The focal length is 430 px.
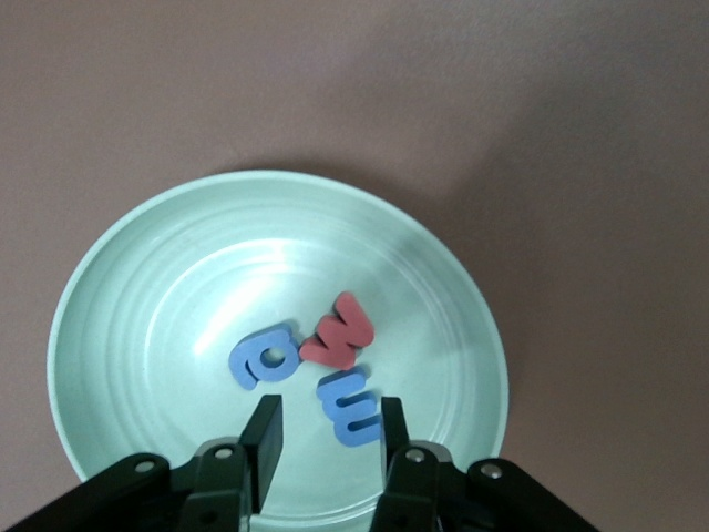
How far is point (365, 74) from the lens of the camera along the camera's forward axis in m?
0.179

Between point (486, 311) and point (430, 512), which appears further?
point (486, 311)

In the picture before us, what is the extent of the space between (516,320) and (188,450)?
0.175m

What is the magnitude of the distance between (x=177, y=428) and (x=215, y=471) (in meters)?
0.119

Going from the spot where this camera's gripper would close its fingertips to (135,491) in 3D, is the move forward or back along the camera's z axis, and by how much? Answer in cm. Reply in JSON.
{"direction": "back", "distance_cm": 6.1}

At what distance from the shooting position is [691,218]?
18.7 centimetres

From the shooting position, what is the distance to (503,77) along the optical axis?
0.582 feet

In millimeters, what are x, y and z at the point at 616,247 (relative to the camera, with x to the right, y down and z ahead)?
(116, -10, 191)

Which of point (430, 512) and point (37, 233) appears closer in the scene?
point (430, 512)

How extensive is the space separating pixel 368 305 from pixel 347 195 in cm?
5.6

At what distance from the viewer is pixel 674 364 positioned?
20.2 centimetres

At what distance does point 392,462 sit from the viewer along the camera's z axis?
4.58 inches

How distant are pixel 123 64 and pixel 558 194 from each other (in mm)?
196

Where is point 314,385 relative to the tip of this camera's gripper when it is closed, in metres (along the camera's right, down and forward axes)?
(-0.011, -0.007, 0.043)

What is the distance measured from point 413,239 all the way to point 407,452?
0.081 metres

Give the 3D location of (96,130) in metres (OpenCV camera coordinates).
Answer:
(-0.115, -0.062, 0.188)

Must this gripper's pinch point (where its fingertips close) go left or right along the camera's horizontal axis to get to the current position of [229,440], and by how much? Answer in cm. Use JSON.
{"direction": "left", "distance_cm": 2.8}

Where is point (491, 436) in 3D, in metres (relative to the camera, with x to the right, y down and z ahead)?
(0.058, 0.072, 0.186)

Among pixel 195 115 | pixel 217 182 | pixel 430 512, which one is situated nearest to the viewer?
pixel 430 512

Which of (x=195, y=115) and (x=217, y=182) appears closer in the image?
(x=217, y=182)

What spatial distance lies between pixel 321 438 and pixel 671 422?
0.565ft

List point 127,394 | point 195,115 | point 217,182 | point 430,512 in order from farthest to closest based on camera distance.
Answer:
1. point 127,394
2. point 195,115
3. point 217,182
4. point 430,512

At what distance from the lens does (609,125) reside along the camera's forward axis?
0.180m

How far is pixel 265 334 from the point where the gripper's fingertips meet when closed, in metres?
0.055

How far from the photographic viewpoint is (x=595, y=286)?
0.640 feet

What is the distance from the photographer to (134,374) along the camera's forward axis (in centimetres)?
20.7

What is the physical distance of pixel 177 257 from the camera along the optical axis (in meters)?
0.193
